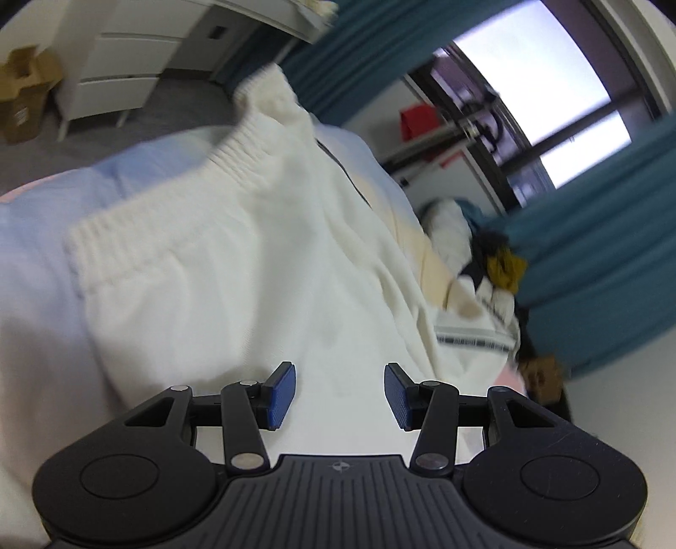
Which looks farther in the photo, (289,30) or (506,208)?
(506,208)

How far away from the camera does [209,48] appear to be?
132.2 cm

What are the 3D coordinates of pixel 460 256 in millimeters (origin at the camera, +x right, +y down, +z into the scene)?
(541, -169, 1346)

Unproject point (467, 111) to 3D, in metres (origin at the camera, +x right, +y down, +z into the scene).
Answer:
(0.615, -0.889, 1.256)

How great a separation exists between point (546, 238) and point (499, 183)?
0.430 m

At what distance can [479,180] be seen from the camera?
5.288ft

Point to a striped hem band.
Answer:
(473, 339)

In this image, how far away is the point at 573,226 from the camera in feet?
4.656

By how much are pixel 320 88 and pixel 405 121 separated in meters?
0.570

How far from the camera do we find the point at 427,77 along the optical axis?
143.9cm

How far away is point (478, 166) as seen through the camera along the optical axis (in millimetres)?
1597

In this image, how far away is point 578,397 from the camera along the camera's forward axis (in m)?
1.733

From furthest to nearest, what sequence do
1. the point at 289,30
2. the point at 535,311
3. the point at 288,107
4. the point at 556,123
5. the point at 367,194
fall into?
the point at 535,311
the point at 556,123
the point at 289,30
the point at 367,194
the point at 288,107

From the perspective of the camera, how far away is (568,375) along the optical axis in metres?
1.898

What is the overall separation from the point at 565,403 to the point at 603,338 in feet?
1.873

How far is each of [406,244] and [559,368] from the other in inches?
69.60

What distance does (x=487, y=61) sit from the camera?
4.425 ft

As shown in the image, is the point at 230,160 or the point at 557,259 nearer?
the point at 230,160

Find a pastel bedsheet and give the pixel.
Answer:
(38, 202)
